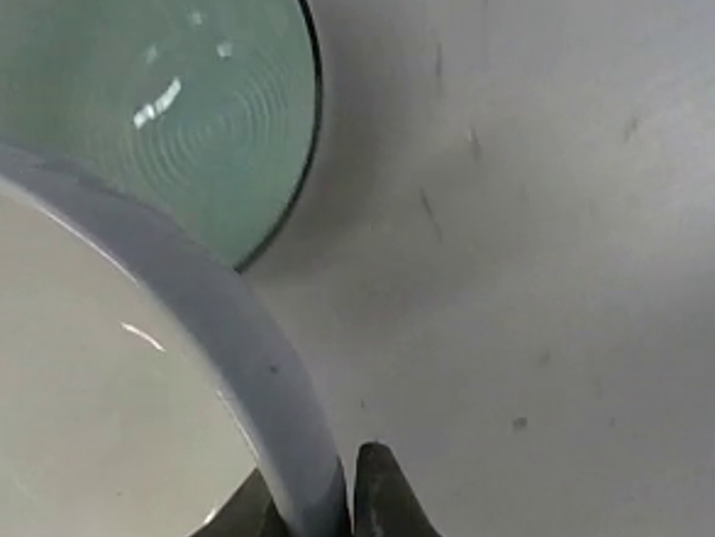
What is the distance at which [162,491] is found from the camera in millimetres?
167

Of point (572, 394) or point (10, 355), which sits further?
point (572, 394)

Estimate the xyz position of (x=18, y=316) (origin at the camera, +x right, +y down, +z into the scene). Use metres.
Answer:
(-0.057, 0.008, 0.161)

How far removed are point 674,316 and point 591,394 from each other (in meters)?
0.033

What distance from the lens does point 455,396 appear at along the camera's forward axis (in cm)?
29.5

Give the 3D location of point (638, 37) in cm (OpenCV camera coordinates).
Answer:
(7.8, -6.3, 27.0)

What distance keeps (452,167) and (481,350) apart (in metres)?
0.056

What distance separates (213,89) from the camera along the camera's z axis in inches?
12.07

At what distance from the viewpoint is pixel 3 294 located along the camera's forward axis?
158 mm

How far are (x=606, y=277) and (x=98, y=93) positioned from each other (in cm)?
16.8

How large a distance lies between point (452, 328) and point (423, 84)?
74 millimetres

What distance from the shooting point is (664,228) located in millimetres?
270

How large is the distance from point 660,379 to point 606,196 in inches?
2.15

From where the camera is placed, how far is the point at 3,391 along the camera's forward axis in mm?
166

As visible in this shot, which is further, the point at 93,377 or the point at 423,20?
the point at 423,20

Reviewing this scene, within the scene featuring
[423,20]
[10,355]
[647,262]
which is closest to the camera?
[10,355]

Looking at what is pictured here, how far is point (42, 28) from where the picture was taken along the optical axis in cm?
29.7

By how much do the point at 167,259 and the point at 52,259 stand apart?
0.042 metres

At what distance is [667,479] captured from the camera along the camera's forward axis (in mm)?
273

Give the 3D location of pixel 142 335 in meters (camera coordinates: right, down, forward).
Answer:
(-0.036, 0.011, 0.160)

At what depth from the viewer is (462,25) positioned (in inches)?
11.33

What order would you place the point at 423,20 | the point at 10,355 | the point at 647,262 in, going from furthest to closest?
the point at 423,20 → the point at 647,262 → the point at 10,355
